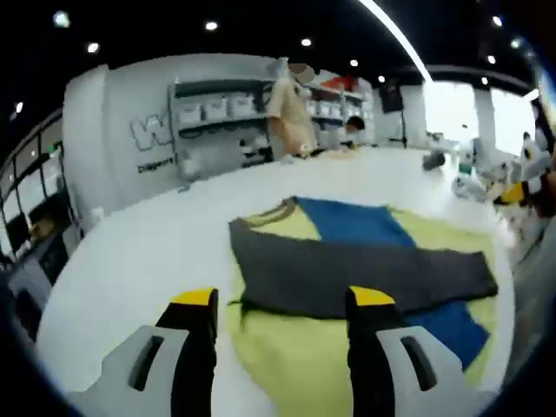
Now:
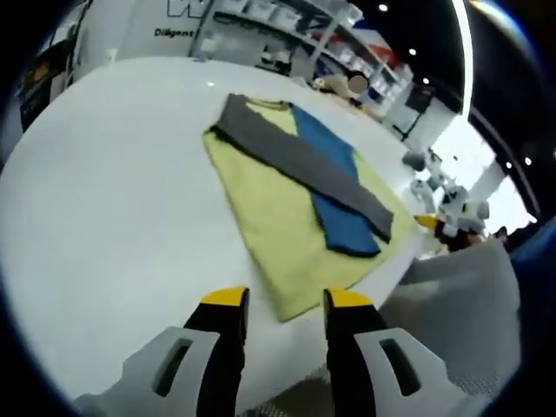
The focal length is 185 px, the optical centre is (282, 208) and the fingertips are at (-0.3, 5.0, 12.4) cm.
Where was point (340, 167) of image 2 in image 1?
[388, 243]
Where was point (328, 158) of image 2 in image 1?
[370, 244]
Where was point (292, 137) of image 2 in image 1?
[319, 245]
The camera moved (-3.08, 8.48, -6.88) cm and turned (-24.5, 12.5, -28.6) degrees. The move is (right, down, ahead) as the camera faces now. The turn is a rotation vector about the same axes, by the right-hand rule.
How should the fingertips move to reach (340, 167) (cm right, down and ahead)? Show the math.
In image 1: (388, 243)
Lens distortion: too large to triangulate
Depth ~ 31.8 cm
Right of the camera ~ 10.6 cm
Down from the camera ~ -7.5 cm
From the fingertips = (right, down, depth) - fingertips = (10.6, -7.5, 31.8) - (-0.3, 5.0, 12.4) = (10.9, -12.5, 19.4) cm
Between the fingers? no
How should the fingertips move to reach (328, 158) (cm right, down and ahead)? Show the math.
In image 1: (370, 244)
Lens distortion: too large to triangulate
Depth ~ 32.2 cm
Right of the camera ~ 8.5 cm
Down from the camera ~ -9.2 cm
From the fingertips = (right, down, depth) - fingertips = (8.5, -9.2, 32.2) - (-0.3, 5.0, 12.4) = (8.8, -14.2, 19.8) cm
Between the fingers? no
